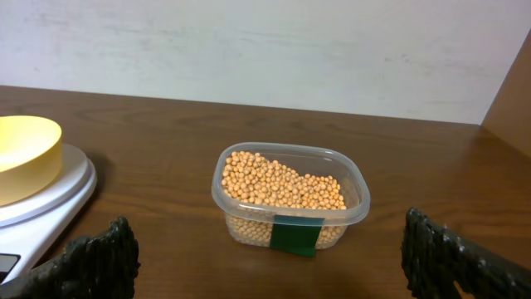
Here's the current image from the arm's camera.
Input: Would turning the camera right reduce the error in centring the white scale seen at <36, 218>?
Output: No
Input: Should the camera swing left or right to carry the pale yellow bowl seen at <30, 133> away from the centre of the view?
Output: Right
